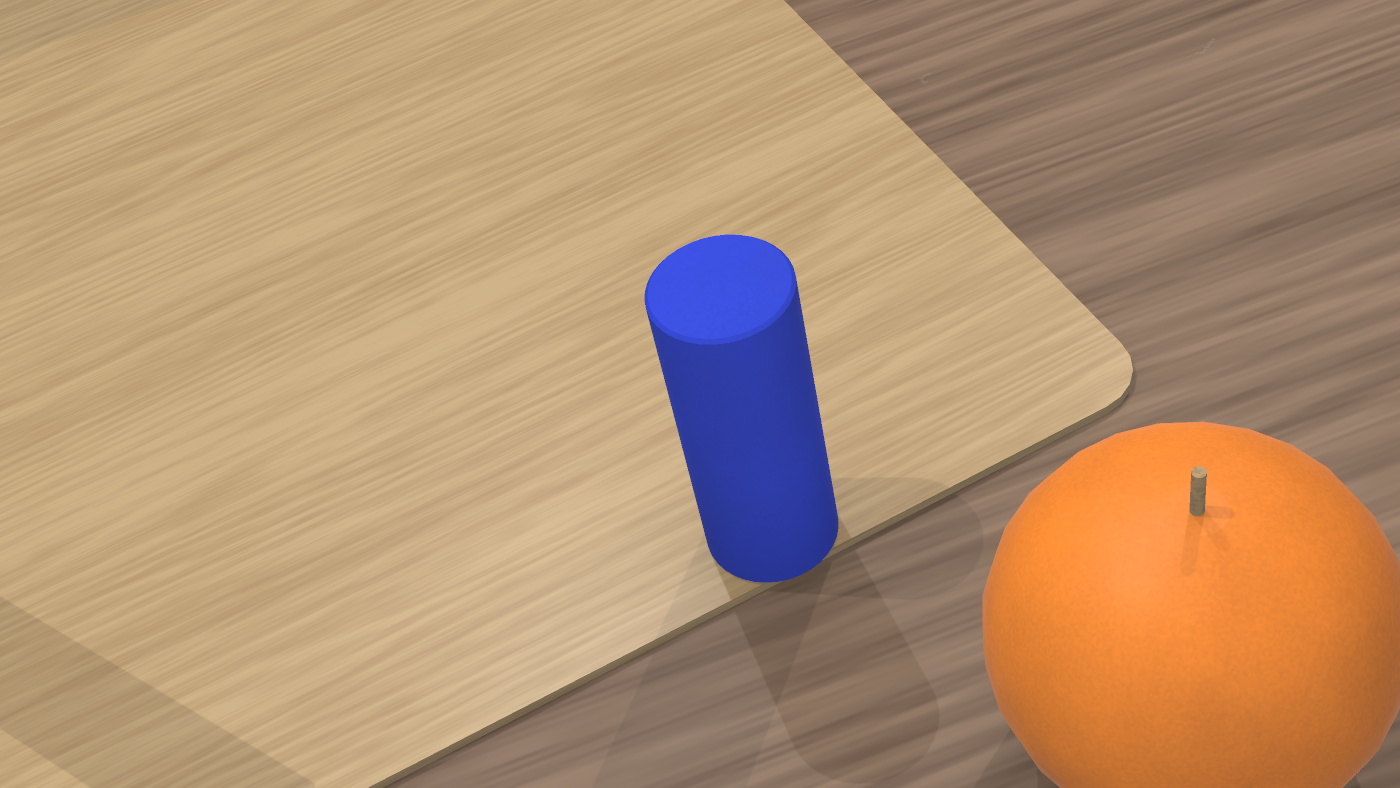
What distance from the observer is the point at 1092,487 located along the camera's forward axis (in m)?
0.330

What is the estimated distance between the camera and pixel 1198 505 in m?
0.316

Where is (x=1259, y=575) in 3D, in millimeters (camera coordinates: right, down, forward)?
(91, 30, 311)

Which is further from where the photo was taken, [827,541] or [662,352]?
[827,541]

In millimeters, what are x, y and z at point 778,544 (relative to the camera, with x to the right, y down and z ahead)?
(16, 31, 395)

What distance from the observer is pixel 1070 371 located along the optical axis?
43.1 cm

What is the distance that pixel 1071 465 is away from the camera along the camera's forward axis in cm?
34.2

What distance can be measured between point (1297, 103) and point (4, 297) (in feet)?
1.114

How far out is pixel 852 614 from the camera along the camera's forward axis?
0.399 metres

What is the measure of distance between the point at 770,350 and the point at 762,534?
0.052 m

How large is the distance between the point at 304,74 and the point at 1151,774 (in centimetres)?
34.0

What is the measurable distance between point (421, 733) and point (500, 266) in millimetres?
137

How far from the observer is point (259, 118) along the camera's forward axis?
0.542 m

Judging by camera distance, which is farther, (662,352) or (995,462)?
(995,462)

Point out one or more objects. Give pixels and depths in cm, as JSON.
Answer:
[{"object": "cylinder", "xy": [745, 404], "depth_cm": 36.2}]

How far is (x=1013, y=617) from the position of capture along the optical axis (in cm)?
33.0

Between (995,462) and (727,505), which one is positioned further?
(995,462)

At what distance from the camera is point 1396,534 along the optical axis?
391 millimetres
